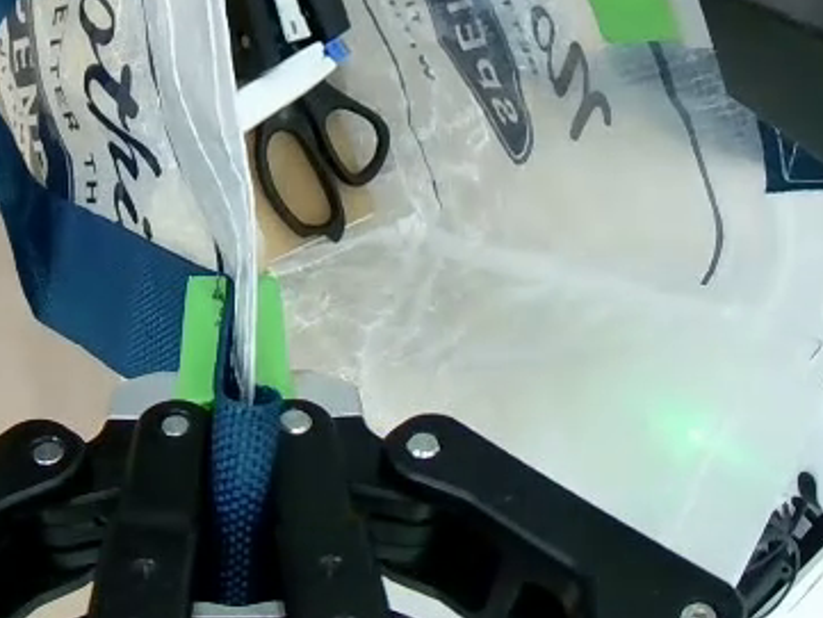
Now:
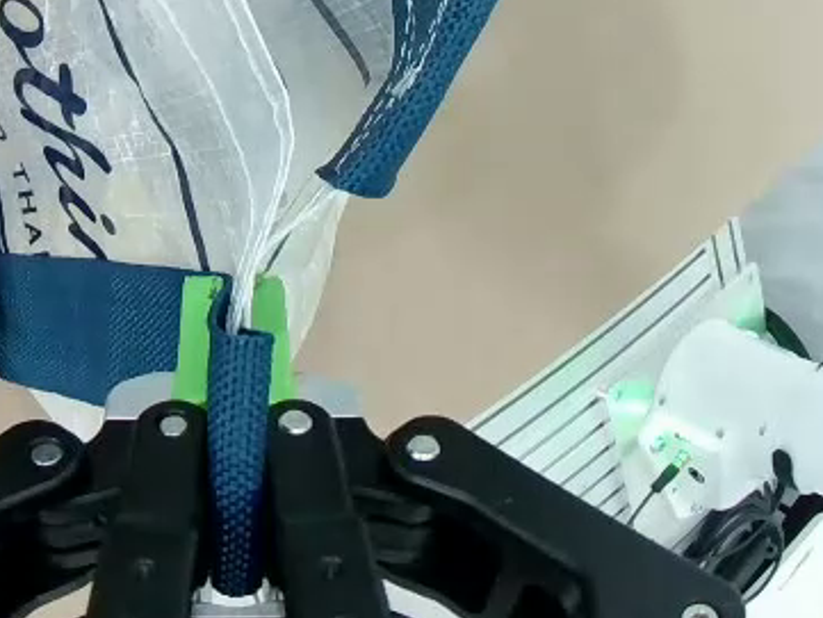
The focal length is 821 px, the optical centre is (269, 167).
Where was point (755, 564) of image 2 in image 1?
[770, 583]
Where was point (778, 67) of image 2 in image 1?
out of view
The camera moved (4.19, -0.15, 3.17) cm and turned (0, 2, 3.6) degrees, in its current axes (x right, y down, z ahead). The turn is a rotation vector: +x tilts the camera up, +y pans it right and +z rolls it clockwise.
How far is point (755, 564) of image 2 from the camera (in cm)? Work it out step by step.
In image 1: (770, 583)
Lens distortion: too large to triangulate
Estimated depth ≈ 89.3 cm
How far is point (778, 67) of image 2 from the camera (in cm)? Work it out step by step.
In image 1: out of view, so can't triangulate
Estimated depth ≈ 53.9 cm
